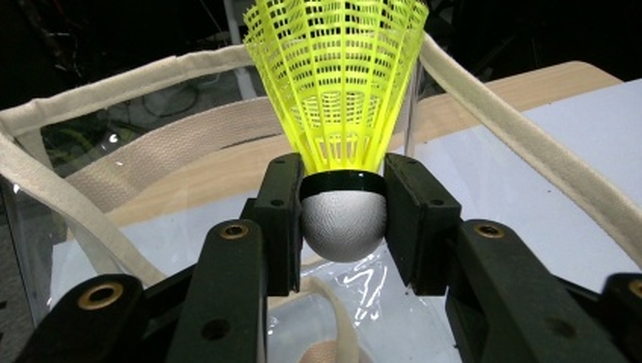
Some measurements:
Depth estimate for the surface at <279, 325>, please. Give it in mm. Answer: about 255 mm
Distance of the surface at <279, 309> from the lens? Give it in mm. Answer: about 263 mm
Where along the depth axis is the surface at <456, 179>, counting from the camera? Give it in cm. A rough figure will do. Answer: about 36 cm
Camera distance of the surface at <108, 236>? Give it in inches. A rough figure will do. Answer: about 6 in
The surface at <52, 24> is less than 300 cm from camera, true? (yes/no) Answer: yes
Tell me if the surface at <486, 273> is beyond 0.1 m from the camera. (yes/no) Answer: no
